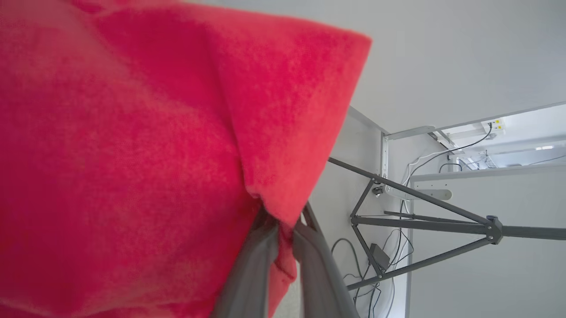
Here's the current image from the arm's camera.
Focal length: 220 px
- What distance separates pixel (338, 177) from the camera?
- The depth is 0.830 m.
